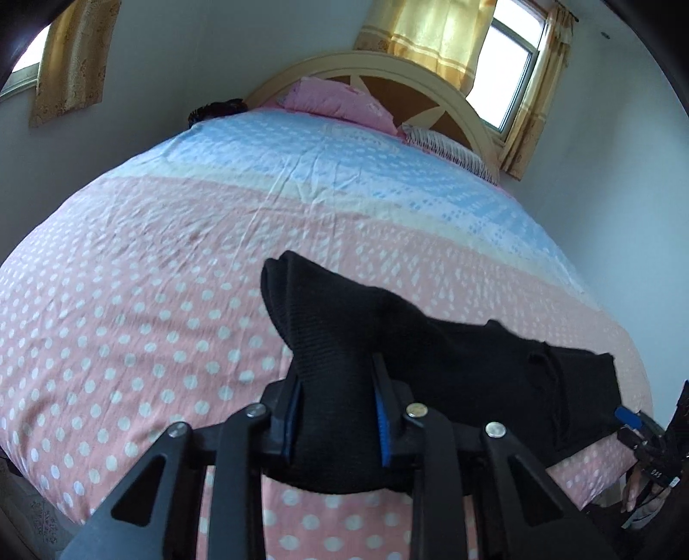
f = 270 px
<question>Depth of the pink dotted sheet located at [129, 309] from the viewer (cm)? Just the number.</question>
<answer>15.9</answer>
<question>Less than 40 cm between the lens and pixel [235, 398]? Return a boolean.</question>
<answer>true</answer>
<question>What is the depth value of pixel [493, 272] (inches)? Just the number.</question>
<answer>15.2</answer>
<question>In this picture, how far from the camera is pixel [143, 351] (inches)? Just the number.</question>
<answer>5.7</answer>
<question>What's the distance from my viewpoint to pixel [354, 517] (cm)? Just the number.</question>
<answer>11.3</answer>
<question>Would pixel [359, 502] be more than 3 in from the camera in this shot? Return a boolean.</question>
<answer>true</answer>
